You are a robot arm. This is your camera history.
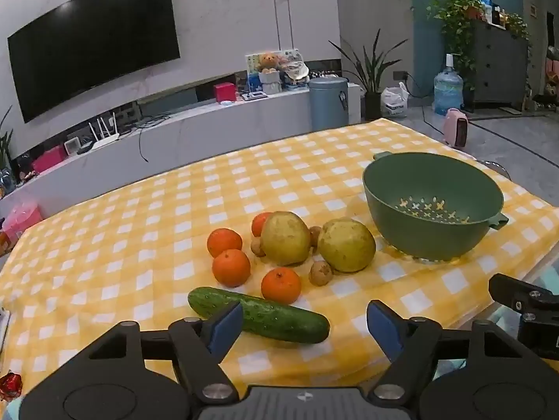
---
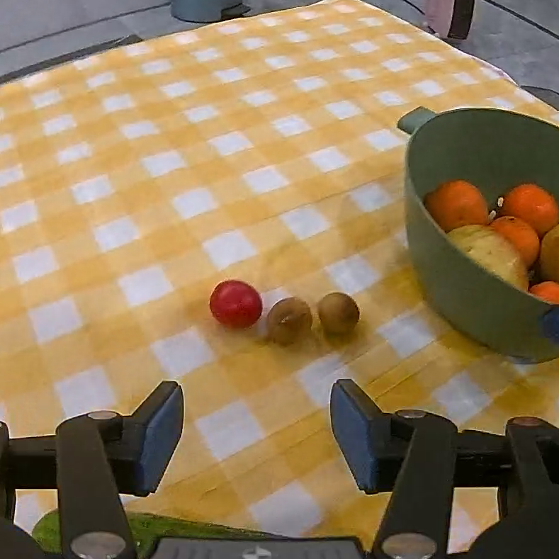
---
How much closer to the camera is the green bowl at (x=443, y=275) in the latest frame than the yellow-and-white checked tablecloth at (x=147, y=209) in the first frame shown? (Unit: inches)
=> 9.8 inches
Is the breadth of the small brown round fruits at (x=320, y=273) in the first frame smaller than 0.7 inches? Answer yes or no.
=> no
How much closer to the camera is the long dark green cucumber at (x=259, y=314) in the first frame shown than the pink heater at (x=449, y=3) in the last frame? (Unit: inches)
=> 48.3 inches
